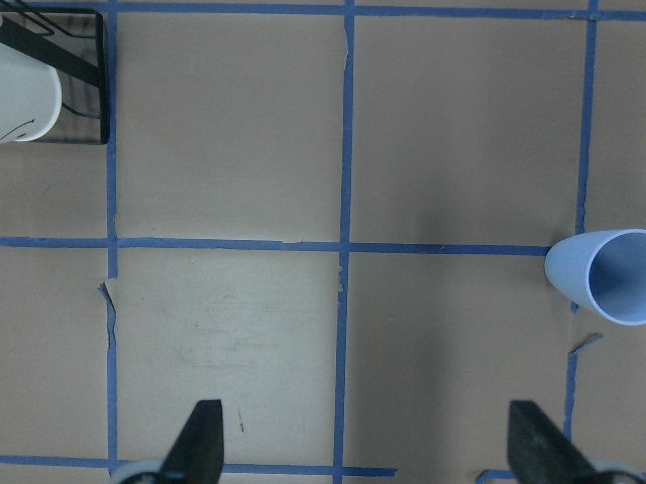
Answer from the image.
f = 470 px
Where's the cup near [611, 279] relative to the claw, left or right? Right
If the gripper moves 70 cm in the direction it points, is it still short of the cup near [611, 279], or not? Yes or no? No
